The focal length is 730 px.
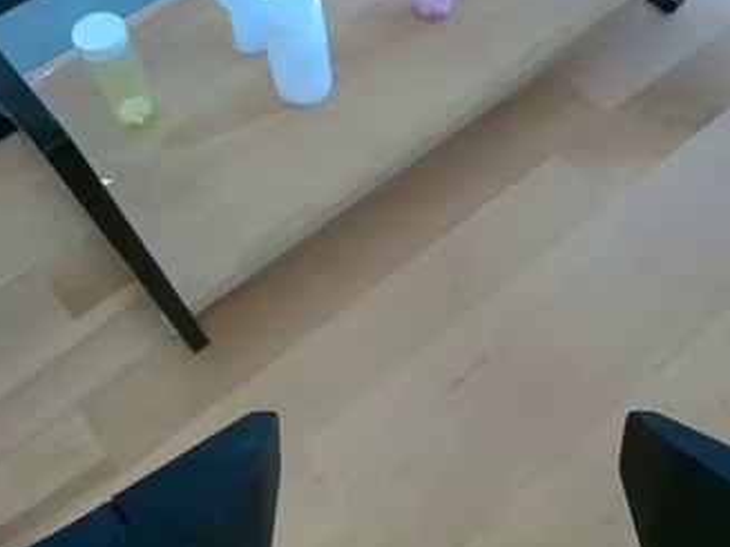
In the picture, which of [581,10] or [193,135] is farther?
[581,10]

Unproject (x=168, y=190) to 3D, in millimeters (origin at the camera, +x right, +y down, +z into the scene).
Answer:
(-108, -45, 404)

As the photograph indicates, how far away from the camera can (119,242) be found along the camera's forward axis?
302 millimetres

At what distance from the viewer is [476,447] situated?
37.3 cm

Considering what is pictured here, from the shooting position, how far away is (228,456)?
0.087 m

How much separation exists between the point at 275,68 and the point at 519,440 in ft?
0.788

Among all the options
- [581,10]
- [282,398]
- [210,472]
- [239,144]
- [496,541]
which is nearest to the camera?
[210,472]

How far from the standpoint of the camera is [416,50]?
0.443m

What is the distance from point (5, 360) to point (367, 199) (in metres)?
0.229

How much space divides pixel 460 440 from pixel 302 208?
5.92 inches

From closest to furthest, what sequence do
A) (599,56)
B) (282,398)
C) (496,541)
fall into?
(496,541) < (282,398) < (599,56)

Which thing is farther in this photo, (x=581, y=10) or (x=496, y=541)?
(x=581, y=10)

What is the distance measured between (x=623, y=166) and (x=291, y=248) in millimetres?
213

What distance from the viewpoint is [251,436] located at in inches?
3.70

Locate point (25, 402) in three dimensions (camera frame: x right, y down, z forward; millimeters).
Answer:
(-187, 72, 396)

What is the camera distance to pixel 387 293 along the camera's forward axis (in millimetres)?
418

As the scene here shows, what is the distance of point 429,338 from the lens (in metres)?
0.404

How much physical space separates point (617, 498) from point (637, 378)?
0.223 ft

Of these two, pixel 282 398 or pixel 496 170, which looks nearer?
pixel 282 398

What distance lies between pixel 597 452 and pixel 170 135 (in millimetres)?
293

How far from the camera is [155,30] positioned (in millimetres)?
458

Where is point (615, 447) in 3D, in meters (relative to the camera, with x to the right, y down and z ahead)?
(0.131, 0.091, 0.369)

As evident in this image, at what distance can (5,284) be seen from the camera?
431 millimetres
